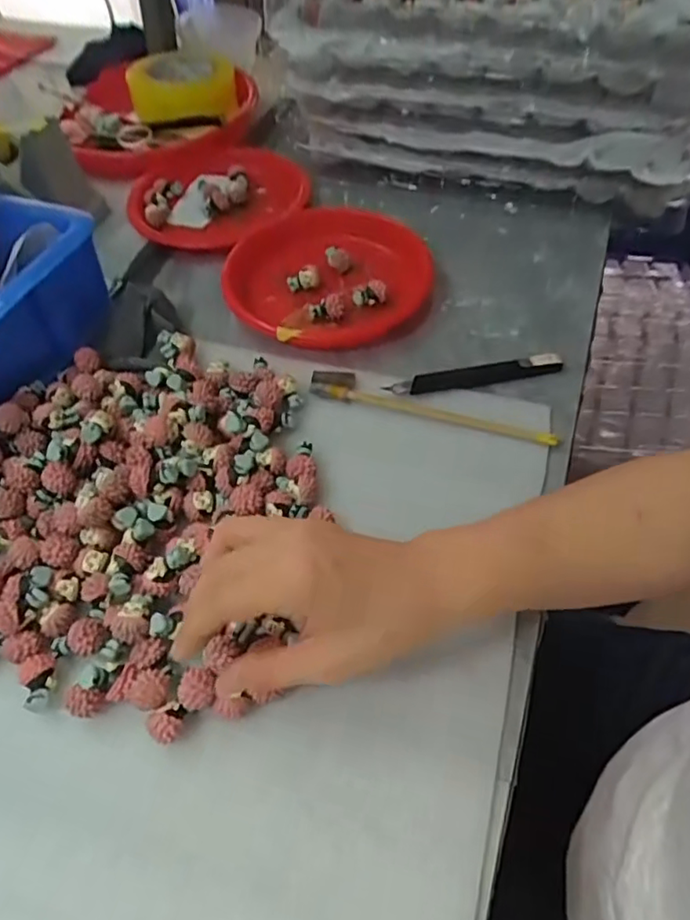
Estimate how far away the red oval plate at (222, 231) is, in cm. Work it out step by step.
Edges: (130, 223), (309, 176)
Actual size ~ 18.7 cm
Size in the image = sqrt((309 - 130)**2 + (223 - 176)**2) = 185 px
Focal length ~ 600 px
Depth = focal length * actual size / size in the image = 600 * 18.7 / 185 = 60.6 cm
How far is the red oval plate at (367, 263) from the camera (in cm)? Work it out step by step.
Edges: (221, 278), (434, 278)
Actual size ~ 18.4 cm
Size in the image = 434 - 221 = 213 px
Depth = focal length * actual size / size in the image = 600 * 18.4 / 213 = 51.8 cm
